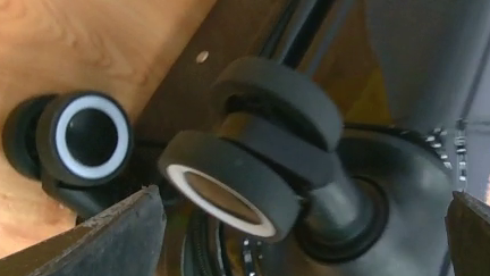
<question>How much does the wrist need to advance for the fingertips to be even with the black wheel at (18, 135)?
[1] 21 cm [2] 6 cm [3] 9 cm [4] 14 cm</question>
<answer>3</answer>
<question>Compute the lateral displacement of the black wheel at (18, 135) from the center of the fingertips.
[1] left: 16 cm [2] right: 16 cm</question>
<answer>1</answer>
